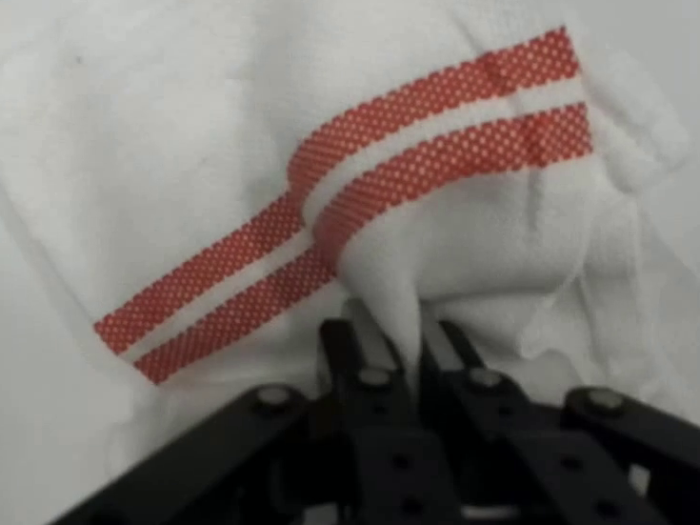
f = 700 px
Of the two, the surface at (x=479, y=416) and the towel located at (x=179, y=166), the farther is the towel located at (x=179, y=166).
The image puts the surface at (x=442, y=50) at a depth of 16.3 centimeters.
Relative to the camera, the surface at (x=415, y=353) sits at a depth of 15.1 centimeters.
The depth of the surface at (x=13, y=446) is 19.7 centimeters.
